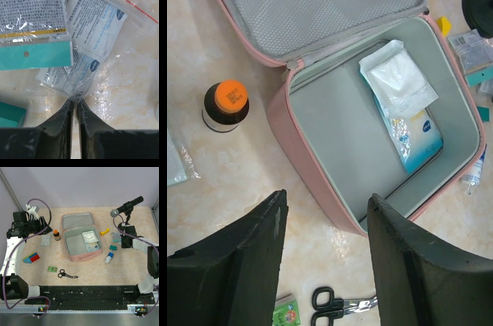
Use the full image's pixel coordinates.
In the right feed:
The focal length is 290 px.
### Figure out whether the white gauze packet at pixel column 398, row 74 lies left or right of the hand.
I'm going with right.

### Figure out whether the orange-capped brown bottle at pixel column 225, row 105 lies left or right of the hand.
I'm going with left.

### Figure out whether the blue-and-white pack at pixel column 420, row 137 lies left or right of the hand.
I'm going with right.

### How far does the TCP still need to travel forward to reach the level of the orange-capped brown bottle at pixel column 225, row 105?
That'd be 13.2 centimetres.

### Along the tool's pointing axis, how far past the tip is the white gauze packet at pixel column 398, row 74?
Approximately 28.8 centimetres.

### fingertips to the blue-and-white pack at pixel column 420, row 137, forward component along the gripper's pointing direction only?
24.6 centimetres in the pointing direction.

